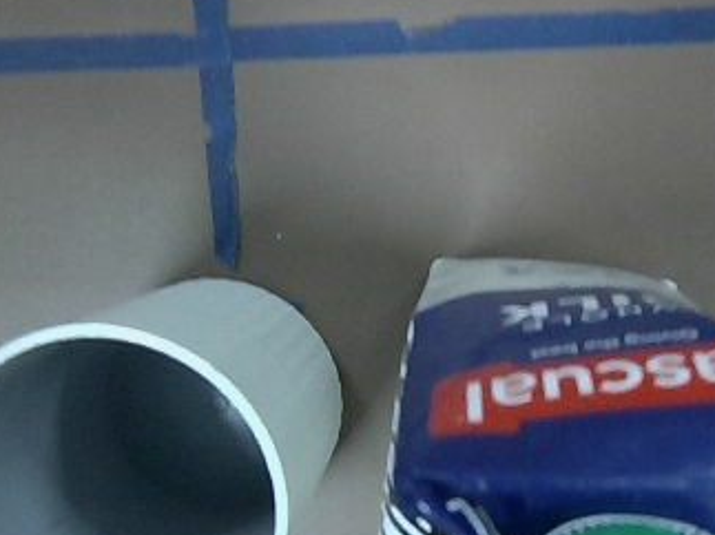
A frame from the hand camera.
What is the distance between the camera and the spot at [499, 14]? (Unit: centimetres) Around 30 cm.
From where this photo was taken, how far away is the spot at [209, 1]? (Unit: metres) Around 0.31 m.
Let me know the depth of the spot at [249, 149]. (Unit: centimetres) Around 32 cm.
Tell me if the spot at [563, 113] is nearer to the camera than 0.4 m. Yes.
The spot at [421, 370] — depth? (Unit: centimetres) Around 18 cm.
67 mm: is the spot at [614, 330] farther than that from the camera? Yes.
